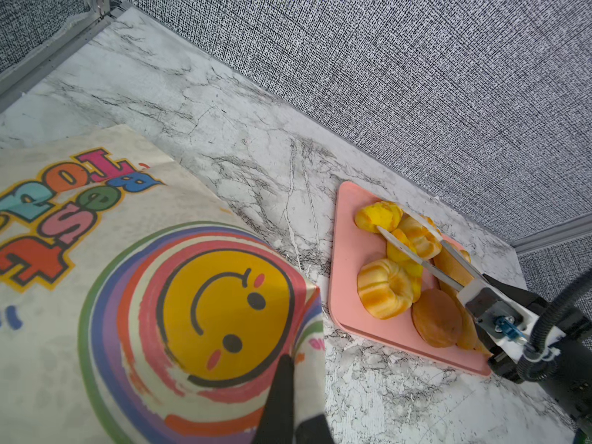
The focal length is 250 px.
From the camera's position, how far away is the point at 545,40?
42.1 cm

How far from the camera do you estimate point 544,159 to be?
0.583m

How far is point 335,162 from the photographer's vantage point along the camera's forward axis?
523mm

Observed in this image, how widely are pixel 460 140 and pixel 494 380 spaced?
47.2 centimetres

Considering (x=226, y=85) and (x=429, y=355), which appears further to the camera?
(x=226, y=85)

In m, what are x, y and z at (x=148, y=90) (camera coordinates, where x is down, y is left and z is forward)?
(-0.185, 0.223, 0.374)

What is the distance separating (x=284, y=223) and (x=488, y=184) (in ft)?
1.928

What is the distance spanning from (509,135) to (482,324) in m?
0.493

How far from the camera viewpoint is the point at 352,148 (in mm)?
573

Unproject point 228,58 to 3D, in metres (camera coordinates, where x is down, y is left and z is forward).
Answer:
(-0.306, 0.135, 0.501)

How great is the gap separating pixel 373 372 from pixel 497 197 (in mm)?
599

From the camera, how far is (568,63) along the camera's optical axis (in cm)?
43.9

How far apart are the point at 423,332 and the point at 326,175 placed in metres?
0.310

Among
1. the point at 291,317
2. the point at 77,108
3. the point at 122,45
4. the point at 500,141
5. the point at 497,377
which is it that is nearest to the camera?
the point at 291,317

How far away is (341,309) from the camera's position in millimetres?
377

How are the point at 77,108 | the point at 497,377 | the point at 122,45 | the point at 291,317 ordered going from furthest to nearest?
the point at 497,377, the point at 122,45, the point at 77,108, the point at 291,317

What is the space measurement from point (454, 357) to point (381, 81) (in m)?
0.509

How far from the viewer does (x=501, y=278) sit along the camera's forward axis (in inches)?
25.94

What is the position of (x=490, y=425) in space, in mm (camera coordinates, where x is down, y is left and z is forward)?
(334, -341, 432)

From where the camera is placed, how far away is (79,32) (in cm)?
40.4

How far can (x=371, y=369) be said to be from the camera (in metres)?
0.365

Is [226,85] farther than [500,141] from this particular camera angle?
No
